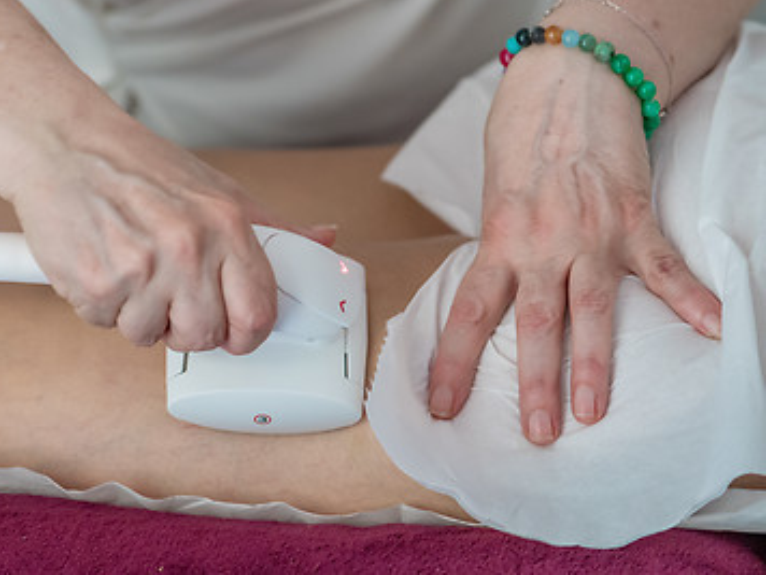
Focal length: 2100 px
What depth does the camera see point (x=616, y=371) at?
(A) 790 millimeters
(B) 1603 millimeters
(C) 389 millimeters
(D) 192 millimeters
(A) 790 millimeters
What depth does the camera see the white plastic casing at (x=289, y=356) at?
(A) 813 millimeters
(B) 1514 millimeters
(A) 813 millimeters
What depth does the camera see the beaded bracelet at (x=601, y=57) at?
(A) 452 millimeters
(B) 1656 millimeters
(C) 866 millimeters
(C) 866 millimeters
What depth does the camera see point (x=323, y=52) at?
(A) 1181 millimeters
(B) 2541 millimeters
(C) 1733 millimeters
(A) 1181 millimeters
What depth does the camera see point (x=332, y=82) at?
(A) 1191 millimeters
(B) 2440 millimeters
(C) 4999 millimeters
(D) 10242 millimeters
(A) 1191 millimeters
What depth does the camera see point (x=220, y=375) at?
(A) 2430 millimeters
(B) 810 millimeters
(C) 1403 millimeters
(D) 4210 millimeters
(B) 810 millimeters
